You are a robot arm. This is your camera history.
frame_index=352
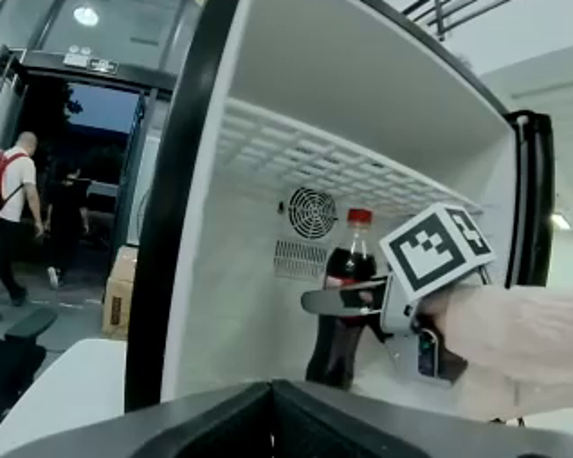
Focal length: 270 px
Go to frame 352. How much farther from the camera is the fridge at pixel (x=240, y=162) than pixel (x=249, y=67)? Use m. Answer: 0.063 meters
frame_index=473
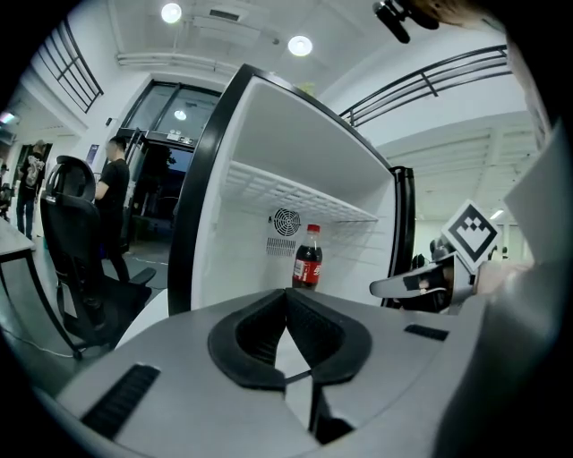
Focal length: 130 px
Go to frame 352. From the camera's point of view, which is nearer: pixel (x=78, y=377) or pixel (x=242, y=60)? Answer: pixel (x=242, y=60)
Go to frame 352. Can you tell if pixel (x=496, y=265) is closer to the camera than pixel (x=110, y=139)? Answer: yes
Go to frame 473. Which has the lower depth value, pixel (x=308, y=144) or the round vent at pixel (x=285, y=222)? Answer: pixel (x=308, y=144)
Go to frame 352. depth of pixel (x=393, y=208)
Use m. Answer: 0.425 meters
